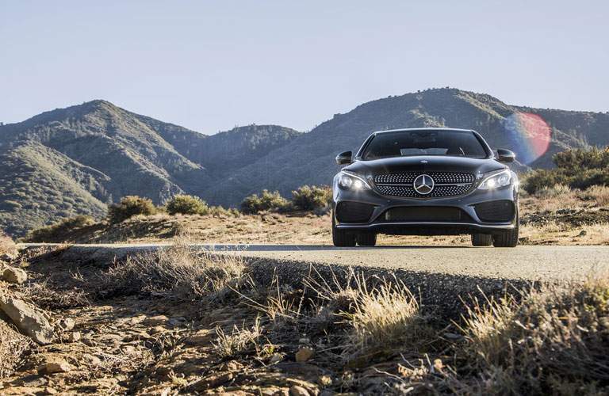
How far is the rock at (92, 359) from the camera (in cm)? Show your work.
Edges: (83, 357), (101, 363)
Physical size ≈ 15.9 cm
Size in the image = √((101 - 83)² + (363 - 357)²) = 19 px
Focal length ≈ 550 px
Distance from the camera = focal length × physical size / size in the image = 550 × 15.9 / 19 = 460.3 cm
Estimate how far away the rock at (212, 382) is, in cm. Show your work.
Edges: (189, 388), (234, 375)
Physical size ≈ 31.2 cm
Size in the image = √((234 - 189)² + (388 - 375)²) = 47 px
Distance from the camera = focal length × physical size / size in the image = 550 × 31.2 / 47 = 365.1 cm
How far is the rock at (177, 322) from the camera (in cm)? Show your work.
Edges: (167, 322), (185, 320)
Physical size ≈ 18.8 cm
Size in the image = √((185 - 167)² + (322 - 320)²) = 18 px
Distance from the camera = focal length × physical size / size in the image = 550 × 18.8 / 18 = 574.4 cm
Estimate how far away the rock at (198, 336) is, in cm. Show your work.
Edges: (184, 340), (213, 337)
Physical size ≈ 25.8 cm
Size in the image = √((213 - 184)² + (340 - 337)²) = 29 px
Distance from the camera = focal length × physical size / size in the image = 550 × 25.8 / 29 = 489.3 cm
